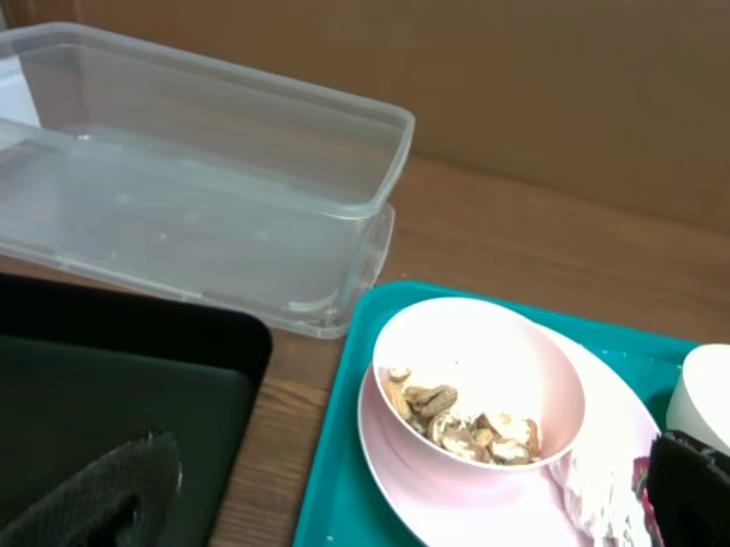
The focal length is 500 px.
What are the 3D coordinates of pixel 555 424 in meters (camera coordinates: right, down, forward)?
(0.110, 0.087, 0.275)

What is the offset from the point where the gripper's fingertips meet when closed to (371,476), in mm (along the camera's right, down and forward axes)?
(-5, 75, 170)

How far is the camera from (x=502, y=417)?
0.911ft

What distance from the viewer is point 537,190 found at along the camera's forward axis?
59.3 centimetres

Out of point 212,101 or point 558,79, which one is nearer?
point 212,101

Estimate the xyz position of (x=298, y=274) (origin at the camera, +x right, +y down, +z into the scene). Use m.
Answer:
(-0.042, 0.001, 0.327)

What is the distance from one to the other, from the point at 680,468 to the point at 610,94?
545 mm

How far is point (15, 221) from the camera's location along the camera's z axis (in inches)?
14.00

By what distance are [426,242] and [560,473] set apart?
25.2cm

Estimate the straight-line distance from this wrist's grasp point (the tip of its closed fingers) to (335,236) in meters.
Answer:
0.209

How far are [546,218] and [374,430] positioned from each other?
1.250ft

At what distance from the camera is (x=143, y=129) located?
49.1 cm

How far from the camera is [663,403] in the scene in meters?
0.336

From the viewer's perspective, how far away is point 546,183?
59.7 centimetres

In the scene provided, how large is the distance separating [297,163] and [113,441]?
28.4 centimetres

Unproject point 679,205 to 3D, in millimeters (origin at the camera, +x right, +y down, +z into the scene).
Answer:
(391, -85, 577)

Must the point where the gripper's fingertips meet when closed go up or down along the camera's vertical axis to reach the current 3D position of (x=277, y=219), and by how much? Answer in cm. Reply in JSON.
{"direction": "up", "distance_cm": 6.5}

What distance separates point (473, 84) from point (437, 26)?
7.3cm

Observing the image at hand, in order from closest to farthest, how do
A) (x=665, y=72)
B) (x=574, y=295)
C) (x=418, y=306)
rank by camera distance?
(x=418, y=306) → (x=574, y=295) → (x=665, y=72)

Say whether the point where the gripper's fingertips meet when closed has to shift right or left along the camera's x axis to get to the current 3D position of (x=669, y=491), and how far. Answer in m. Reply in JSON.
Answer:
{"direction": "right", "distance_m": 0.046}

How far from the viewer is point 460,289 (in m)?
0.411

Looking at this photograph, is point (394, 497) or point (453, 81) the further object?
point (453, 81)

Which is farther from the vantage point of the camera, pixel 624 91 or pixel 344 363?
pixel 624 91

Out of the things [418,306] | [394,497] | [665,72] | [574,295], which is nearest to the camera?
[394,497]

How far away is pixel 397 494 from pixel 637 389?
0.215 metres

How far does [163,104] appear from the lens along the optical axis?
46.7 centimetres

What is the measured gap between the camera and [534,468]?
0.723ft
